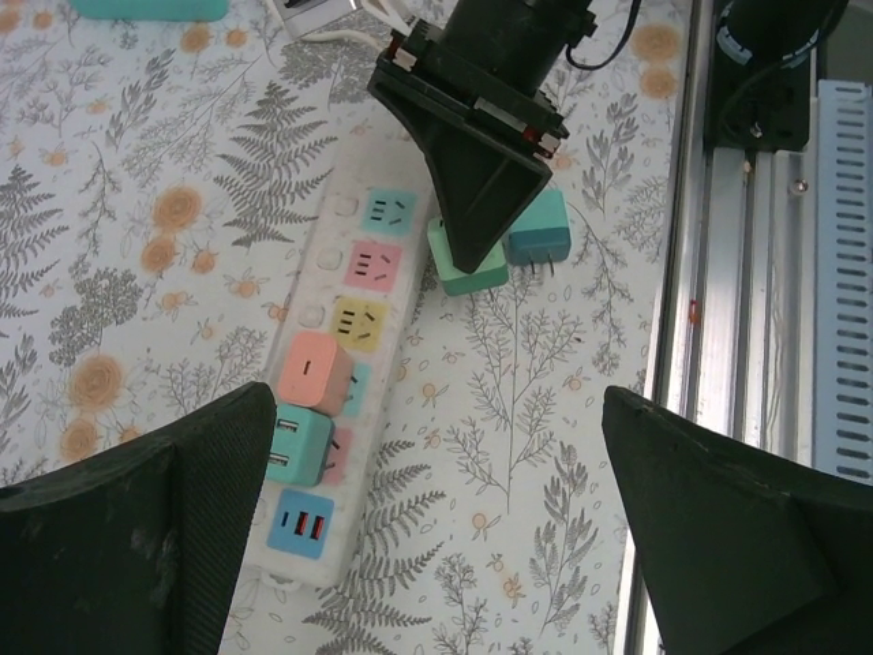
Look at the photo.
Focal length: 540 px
The power strip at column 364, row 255 is the target; the vertical direction the teal cube-shaped plug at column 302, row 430 needs to travel in the image is up.
From the camera's view, the hand is located, with respect to the teal cube-shaped plug, on the right.
Relative to the power strip, the gripper is on the right.
